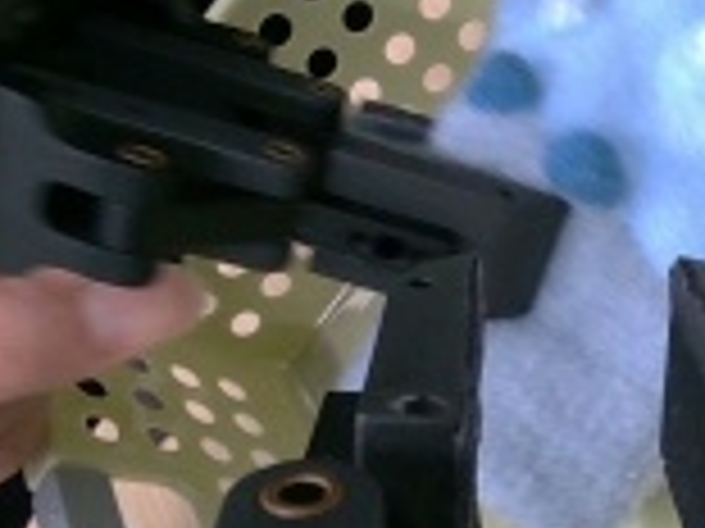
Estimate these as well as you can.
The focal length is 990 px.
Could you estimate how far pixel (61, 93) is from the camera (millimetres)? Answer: 154 millimetres.
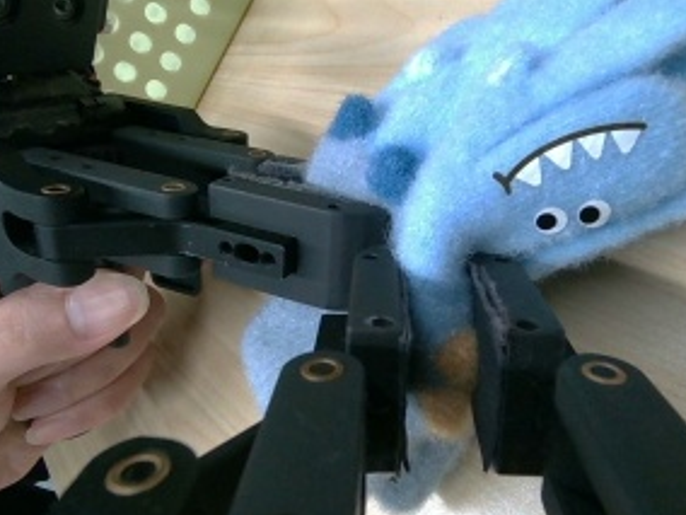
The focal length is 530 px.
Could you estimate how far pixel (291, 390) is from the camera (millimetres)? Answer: 63 millimetres.
